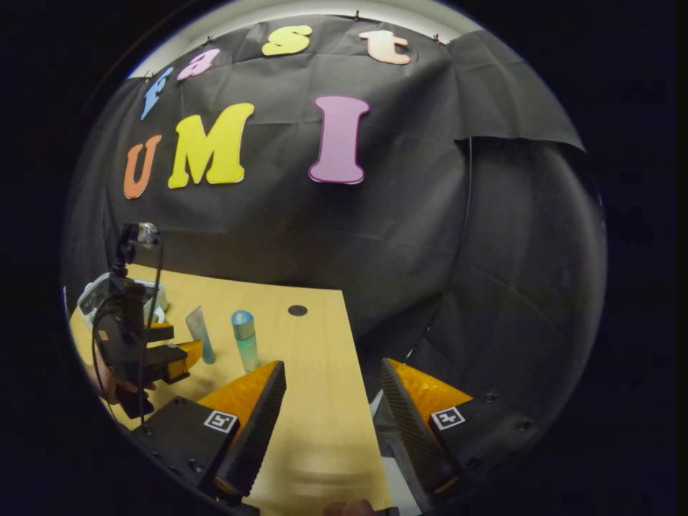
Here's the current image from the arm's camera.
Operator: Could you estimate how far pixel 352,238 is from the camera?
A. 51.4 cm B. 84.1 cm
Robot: B.
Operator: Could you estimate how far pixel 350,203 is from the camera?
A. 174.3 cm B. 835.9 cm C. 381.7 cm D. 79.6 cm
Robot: D.
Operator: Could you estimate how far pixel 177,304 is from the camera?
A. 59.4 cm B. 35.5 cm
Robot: A.
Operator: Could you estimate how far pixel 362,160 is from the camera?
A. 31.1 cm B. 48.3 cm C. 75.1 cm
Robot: C.
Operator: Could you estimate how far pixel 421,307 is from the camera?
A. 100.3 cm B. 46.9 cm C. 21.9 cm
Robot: A.
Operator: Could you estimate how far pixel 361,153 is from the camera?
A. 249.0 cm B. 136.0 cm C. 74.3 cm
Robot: C.
